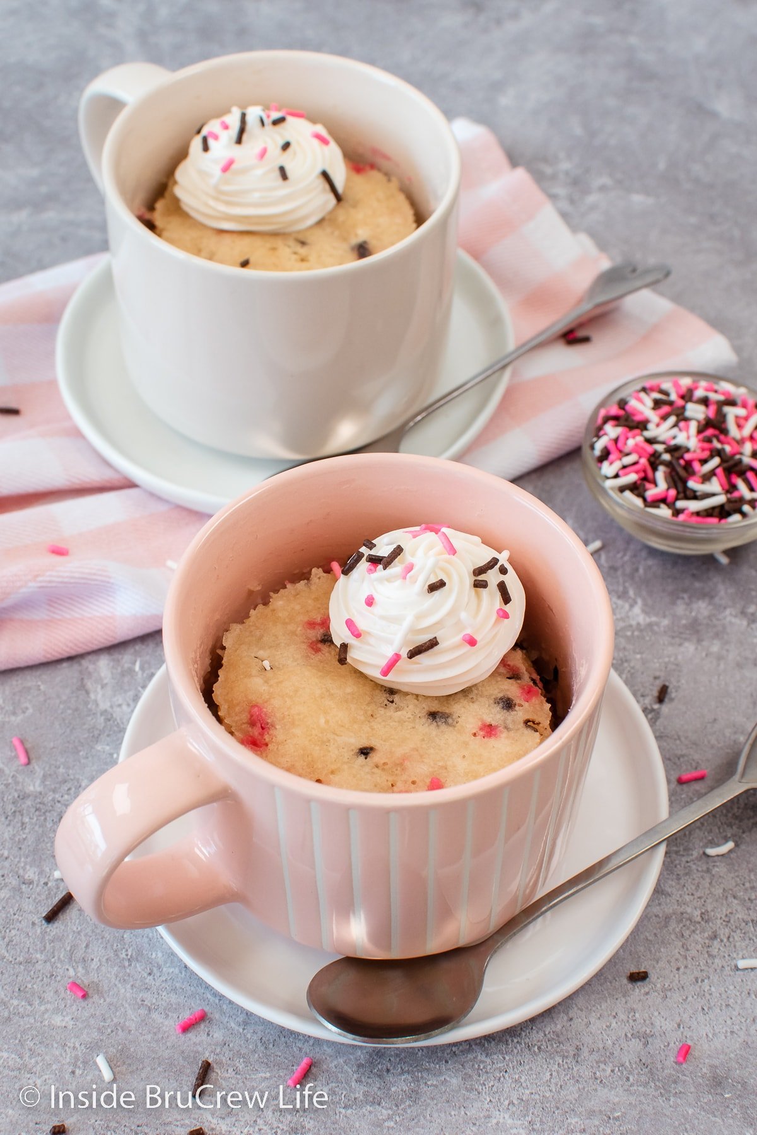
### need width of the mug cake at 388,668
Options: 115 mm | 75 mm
75 mm

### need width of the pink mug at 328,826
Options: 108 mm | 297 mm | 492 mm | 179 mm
108 mm

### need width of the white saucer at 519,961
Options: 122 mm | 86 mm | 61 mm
122 mm

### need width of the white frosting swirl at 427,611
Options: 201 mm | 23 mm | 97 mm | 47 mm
47 mm

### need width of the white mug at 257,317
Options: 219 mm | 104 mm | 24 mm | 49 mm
104 mm

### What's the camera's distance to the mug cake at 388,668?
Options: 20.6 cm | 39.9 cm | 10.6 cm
39.9 cm

